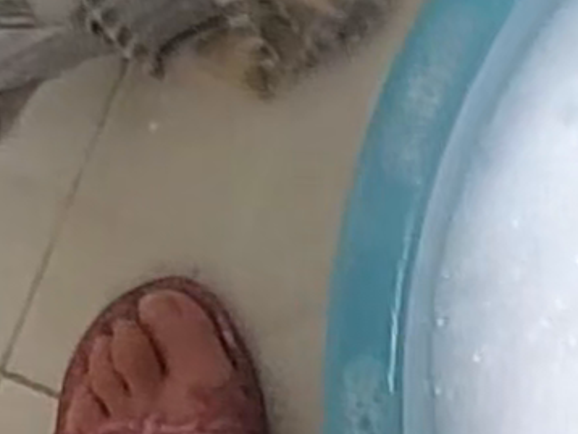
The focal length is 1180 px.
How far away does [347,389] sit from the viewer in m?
0.290

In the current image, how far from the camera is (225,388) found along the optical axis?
0.469 meters

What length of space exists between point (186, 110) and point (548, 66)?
0.177m

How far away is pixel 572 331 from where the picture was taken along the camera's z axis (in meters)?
0.365

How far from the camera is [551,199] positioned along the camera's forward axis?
0.364m

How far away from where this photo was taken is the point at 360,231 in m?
0.290

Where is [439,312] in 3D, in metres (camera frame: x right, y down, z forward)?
(0.045, 0.028, 0.354)

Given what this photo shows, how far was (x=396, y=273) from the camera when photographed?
0.957ft

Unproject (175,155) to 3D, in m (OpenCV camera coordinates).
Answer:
(-0.047, -0.026, 0.496)

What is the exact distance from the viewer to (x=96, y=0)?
1.445ft

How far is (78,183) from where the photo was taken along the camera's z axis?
19.81 inches

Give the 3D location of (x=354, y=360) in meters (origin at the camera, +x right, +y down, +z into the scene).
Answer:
(0.016, 0.035, 0.291)

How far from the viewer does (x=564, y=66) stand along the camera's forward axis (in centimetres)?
36.5

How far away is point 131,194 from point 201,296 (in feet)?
0.177

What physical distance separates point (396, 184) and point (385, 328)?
35mm
